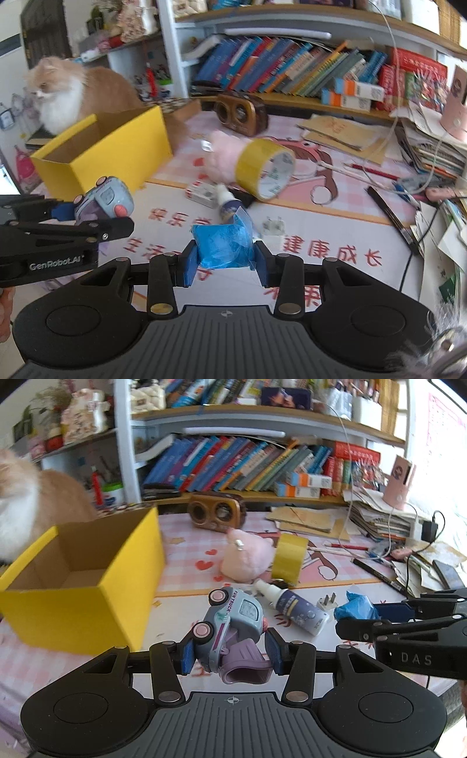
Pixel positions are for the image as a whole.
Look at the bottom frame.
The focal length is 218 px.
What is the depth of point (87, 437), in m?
0.46
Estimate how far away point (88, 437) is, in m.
0.45
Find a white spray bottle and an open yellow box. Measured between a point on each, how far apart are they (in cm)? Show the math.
White spray bottle: at (291, 607), depth: about 27.6 cm
Open yellow box: at (87, 601), depth: about 17.4 cm
Difference across the image: about 21.5 cm
Depth difference = 27.6 - 17.4 = 10.2 cm
Distance = sqrt(difference across the image^2 + depth difference^2) = sqrt(21.5^2 + 10.2^2) = 23.8 cm
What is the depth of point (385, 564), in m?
0.41
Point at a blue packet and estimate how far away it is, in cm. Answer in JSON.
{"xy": [356, 608], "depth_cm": 16.9}
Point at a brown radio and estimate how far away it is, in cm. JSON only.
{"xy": [216, 511], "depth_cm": 48.1}
